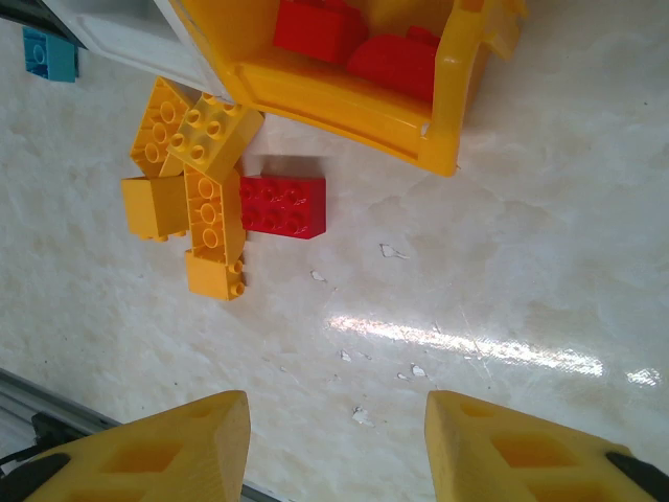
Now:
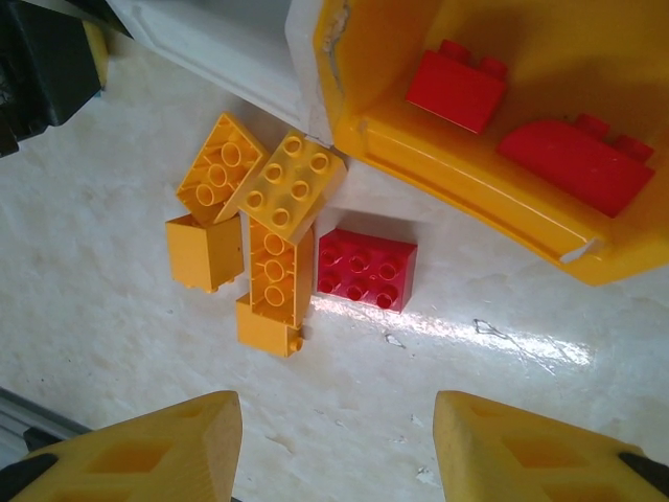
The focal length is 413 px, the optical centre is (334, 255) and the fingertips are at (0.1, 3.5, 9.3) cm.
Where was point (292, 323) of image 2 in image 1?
[225, 262]
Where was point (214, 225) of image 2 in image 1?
[159, 178]
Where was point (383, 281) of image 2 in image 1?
[290, 209]
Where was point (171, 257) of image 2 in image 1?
[127, 212]
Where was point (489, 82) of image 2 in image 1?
[332, 16]
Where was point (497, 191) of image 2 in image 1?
[348, 103]
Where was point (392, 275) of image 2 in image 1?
[296, 202]
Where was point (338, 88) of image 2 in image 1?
[198, 31]
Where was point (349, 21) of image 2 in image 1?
out of view
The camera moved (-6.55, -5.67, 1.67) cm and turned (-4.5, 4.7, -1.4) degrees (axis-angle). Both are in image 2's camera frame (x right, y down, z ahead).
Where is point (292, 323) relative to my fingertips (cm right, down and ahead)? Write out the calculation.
Match in image 1: (225, 262)
Lens distortion: small
Corrected for the turn = (225, 262) rotated by (4.5, -4.7, 1.4) degrees = (188, 226)
Disparity in x = 188 - 292 = -104 px
Pixels from centre = 188 - 334 = -146 px
Depth = (focal length * move right - pixels from centre * move ahead) / disparity = (413 * (-6.55) - (-146) * 1.67) / (-104) = (-2705.15 - (-243.82)) / (-104) = -2461.33 / (-104) = 23.7 cm
Right of the camera = (x - centre x) * depth / focal length = (292 - 334) * 23.7 / 413 = -2.4 cm
Down from the camera = (y - centre y) * depth / focal length = (323 - 255) * 23.7 / 413 = 3.9 cm
From the fingertips = (right, down, depth) - fingertips = (-2.4, 3.9, 23.7) - (0.1, 3.5, 9.3) = (-2.5, 0.4, 14.4) cm
Would the fingertips close on that exact spot? no
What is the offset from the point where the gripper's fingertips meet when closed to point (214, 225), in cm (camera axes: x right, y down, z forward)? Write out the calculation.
Match in image 1: (159, 178)
Lens distortion: small
Corrected for the turn = (159, 178) rotated by (4.5, -4.7, 1.4) degrees = (116, 135)
Disparity in x = 116 - 214 = -98 px
Pixels from centre = 116 - 334 = -218 px
Depth = (focal length * move right - pixels from centre * move ahead) / disparity = (413 * (-6.55) - (-218) * 1.67) / (-98) = (-2705.15 - (-364.06)) / (-98) = -2341.09 / (-98) = 23.9 cm
Right of the camera = (x - centre x) * depth / focal length = (214 - 334) * 23.9 / 413 = -6.9 cm
Down from the camera = (y - centre y) * depth / focal length = (225 - 255) * 23.9 / 413 = -1.7 cm
From the fingertips = (right, down, depth) - fingertips = (-6.9, -1.7, 23.9) - (0.1, 3.5, 9.3) = (-7.0, -5.2, 14.6) cm
Would the fingertips close on that exact spot? no
